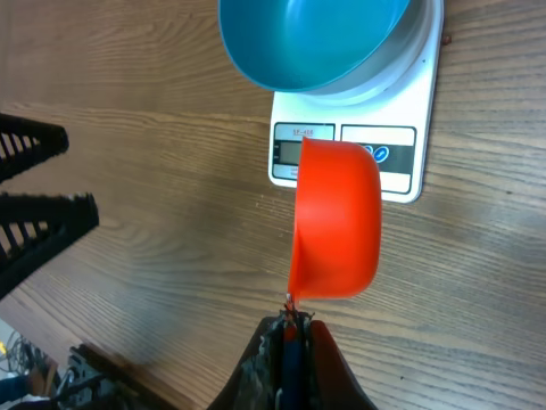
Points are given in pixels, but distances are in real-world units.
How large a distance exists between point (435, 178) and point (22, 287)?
0.755m

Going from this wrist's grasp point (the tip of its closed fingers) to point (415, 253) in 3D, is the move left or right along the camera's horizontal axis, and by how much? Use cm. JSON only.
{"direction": "right", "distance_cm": 11.5}

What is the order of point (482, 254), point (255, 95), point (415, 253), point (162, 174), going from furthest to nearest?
1. point (162, 174)
2. point (255, 95)
3. point (415, 253)
4. point (482, 254)

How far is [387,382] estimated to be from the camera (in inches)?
12.53

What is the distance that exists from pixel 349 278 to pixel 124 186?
49.2cm

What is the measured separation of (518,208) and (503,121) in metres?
0.068

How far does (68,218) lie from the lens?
173 millimetres

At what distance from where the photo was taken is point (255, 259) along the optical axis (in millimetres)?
407

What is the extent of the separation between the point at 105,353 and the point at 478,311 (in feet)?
1.691

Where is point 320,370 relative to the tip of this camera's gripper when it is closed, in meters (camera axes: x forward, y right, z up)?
(-0.029, 0.001, 0.005)

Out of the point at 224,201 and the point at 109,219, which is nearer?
the point at 224,201

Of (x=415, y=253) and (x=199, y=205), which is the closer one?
(x=415, y=253)

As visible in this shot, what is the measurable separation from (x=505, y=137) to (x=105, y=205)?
52.9 centimetres

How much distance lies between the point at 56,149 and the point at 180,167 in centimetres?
23.2

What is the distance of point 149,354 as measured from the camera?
1.659 feet

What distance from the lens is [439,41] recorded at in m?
0.289

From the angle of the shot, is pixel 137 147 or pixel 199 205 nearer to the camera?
pixel 199 205

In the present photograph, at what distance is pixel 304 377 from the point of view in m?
0.072

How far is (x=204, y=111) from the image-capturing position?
18.04 inches

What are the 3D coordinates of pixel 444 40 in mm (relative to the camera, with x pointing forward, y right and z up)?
(294, 143, 137)

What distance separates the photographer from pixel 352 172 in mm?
120

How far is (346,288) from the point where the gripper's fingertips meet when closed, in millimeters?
31

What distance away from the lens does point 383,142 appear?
0.305 meters

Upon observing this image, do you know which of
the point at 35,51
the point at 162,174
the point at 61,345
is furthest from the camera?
the point at 35,51

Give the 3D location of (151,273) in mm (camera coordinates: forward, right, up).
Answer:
(507, -160, -92)

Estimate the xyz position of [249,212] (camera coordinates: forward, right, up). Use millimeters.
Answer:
(413, -25, -8)

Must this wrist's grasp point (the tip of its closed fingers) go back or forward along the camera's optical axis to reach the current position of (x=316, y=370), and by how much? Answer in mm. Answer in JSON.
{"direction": "back", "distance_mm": 29}
